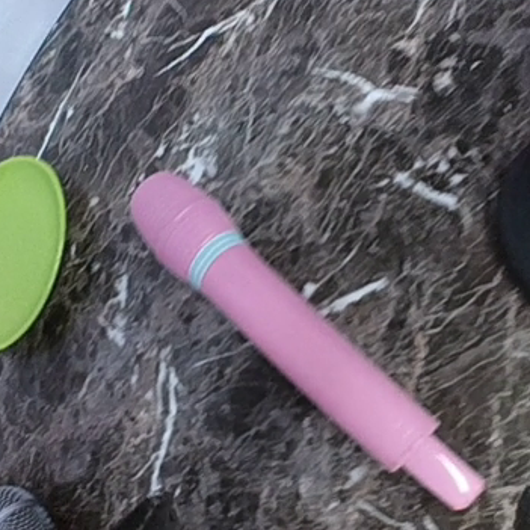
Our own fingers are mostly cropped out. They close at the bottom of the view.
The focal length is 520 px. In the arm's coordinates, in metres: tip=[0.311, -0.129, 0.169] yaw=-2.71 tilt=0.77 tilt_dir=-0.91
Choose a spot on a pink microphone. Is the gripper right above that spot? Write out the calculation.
Pink microphone: pixel (186, 227)
Going straight down, the gripper lands at: (414, 465)
Gap right in the image: about -0.108 m
Gap up in the image: about 0.116 m
Image right, in the arm's axes = (cos(yaw), sin(yaw)) = (cos(-2.71), sin(-2.71)) = (-0.908, -0.418)
Image up, in the arm's axes = (-sin(yaw), cos(yaw)) = (0.418, -0.908)
Move = gap right * image right + gap up * image up = -0.108 * (-0.908, -0.418) + 0.116 * (0.418, -0.908) = (0.147, -0.060) m
New position = tip + move = (0.311, -0.129) + (0.147, -0.060) = (0.458, -0.189) m
Length of the move = sqrt(0.147^2 + (-0.060)^2) = 0.159 m
Lined up (within 0.02 m)? 0.159 >= 0.02, so no
